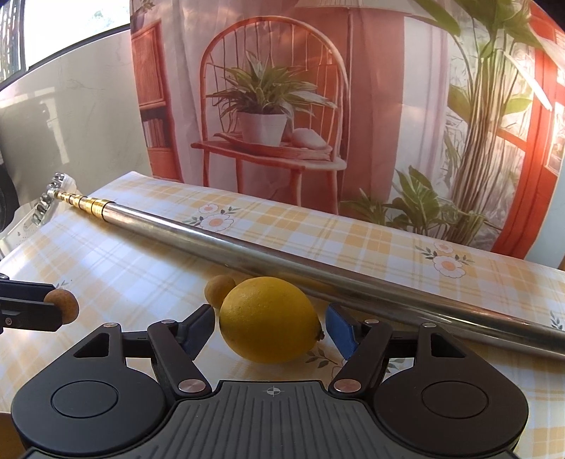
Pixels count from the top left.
1. Along the viewing direction, how far away is the point at column 277, row 221?
315 mm.
2. What's the depth to the point at column 385, row 39?
352 mm.
3. What's the range from the camera to the point at column 130, row 178?
479 mm.
4. For the point at column 241, row 99 and the point at column 366, row 301, how much farther from the camera is the first?
401 mm.
5. Is the point at column 463, row 261 at less than 130 mm from the camera? Return a boolean.
False
6. How much distance separates the camera from the point at column 403, row 175?
507 mm.
